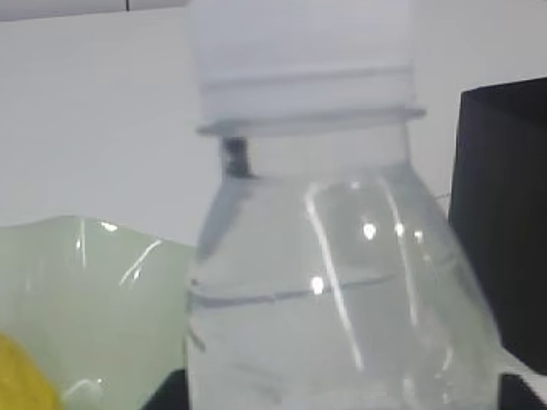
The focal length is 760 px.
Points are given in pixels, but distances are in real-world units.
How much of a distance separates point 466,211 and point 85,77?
43.3 cm

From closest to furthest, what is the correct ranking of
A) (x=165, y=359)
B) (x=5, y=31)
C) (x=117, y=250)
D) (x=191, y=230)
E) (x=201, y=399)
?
(x=201, y=399) < (x=165, y=359) < (x=117, y=250) < (x=191, y=230) < (x=5, y=31)

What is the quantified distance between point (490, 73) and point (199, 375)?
2.028 ft

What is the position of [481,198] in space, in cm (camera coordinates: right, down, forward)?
(8.8, -0.3, 31.4)

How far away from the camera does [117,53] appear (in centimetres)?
73.2

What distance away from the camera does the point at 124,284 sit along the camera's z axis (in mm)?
297

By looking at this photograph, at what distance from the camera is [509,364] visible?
311 millimetres

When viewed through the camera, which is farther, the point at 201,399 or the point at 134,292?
the point at 134,292

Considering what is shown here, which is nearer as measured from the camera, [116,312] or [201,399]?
[201,399]

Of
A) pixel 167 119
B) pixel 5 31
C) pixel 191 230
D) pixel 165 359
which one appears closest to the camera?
pixel 165 359

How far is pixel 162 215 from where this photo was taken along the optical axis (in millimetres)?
439

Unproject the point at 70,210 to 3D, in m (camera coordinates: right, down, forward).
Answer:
(-0.115, 0.003, 0.444)

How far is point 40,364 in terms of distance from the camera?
295mm

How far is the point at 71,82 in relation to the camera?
65.3cm

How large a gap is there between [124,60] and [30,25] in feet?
0.57

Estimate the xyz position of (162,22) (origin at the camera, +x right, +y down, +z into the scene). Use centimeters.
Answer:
(-11.9, -19.7, 84.2)

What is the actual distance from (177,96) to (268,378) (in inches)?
20.87

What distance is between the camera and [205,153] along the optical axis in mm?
517

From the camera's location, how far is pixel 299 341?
11.4 centimetres

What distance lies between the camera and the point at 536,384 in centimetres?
29.9

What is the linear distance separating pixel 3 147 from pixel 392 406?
0.47 meters

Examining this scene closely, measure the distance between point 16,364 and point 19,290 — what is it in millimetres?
77

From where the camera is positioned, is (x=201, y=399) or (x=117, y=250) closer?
(x=201, y=399)
